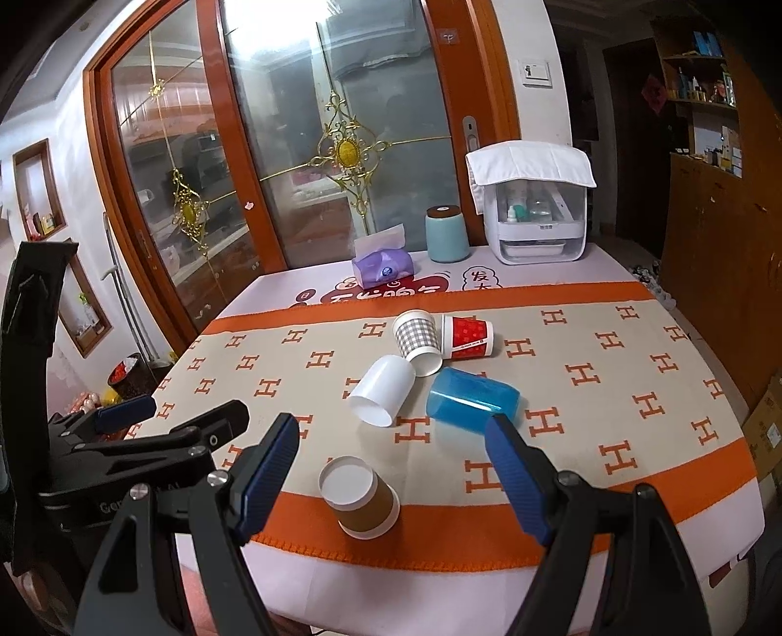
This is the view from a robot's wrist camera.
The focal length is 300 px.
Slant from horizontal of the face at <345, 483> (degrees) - 4°
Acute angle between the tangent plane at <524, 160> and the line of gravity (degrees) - 41°
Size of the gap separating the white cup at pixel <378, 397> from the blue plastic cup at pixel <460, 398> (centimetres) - 4 cm
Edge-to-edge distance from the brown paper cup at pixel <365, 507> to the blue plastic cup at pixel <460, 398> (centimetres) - 11 cm
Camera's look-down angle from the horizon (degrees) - 33°
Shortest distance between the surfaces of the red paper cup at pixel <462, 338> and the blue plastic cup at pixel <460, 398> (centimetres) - 7 cm
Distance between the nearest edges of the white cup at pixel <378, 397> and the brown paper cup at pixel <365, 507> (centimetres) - 10 cm
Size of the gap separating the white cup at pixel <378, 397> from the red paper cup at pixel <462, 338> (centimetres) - 6 cm
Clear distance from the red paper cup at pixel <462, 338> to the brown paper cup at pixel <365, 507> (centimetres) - 22 cm
